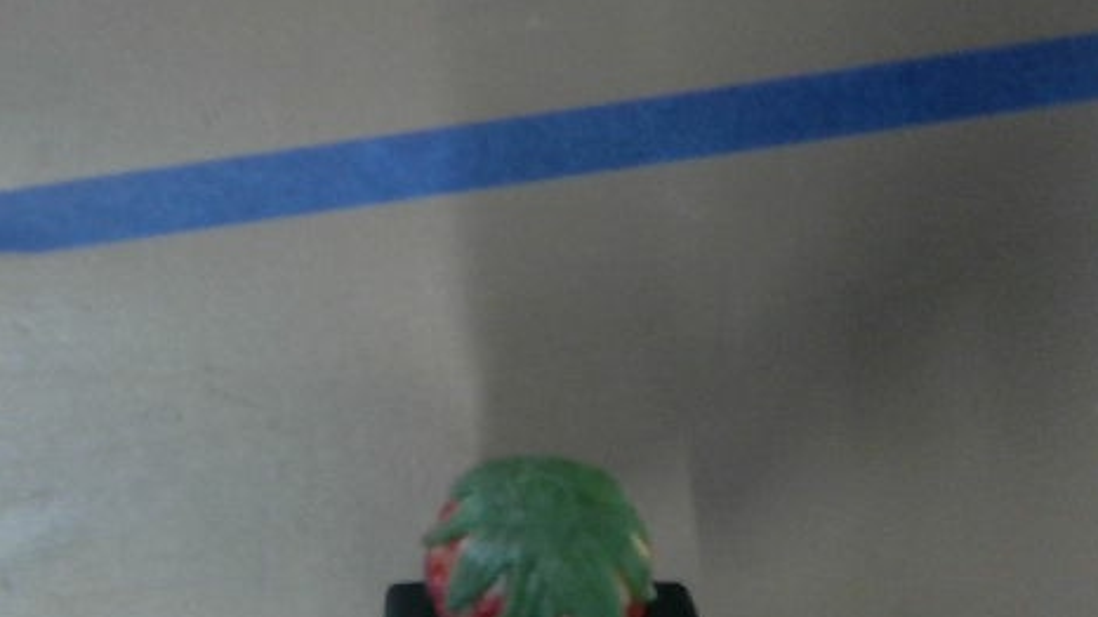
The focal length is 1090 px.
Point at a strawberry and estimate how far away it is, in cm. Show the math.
Position in the image: (536, 561)
Endpoints: (432, 598), (649, 567)
Apparent size = √((649 − 432)² + (598 − 567)²) = 219 px
True size ≈ 2.7 cm
Depth = focal length × true size / apparent size = 1090 × 2.7 / 219 = 13.4 cm
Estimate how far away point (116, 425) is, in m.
0.172
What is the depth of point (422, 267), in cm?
16.8
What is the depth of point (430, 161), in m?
0.164
